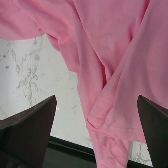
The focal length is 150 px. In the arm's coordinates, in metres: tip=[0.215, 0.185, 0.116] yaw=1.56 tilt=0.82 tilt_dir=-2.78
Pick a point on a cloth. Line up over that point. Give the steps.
Cloth: pixel (128, 46)
Spot straight below the gripper: (116, 87)
Error right in the picture ~ 0.016 m
Error up in the picture ~ 0.064 m
Picture right, in the arm's axes = (cos(yaw), sin(yaw)) = (cos(1.56), sin(1.56)) = (0.011, 1.000)
Picture up, in the arm's axes = (-sin(yaw), cos(yaw)) = (-1.000, 0.011)
Move = error right * picture right + error up * picture up = 0.016 * (0.011, 1.000) + 0.064 * (-1.000, 0.011) = (-0.064, 0.017) m
New position = tip + move = (0.215, 0.185) + (-0.064, 0.017) = (0.151, 0.202) m
Length of the move = sqrt((-0.064)**2 + 0.017**2) = 0.066 m
Lined up to begin with (within 0.02 m)? 0.066 >= 0.02, so no
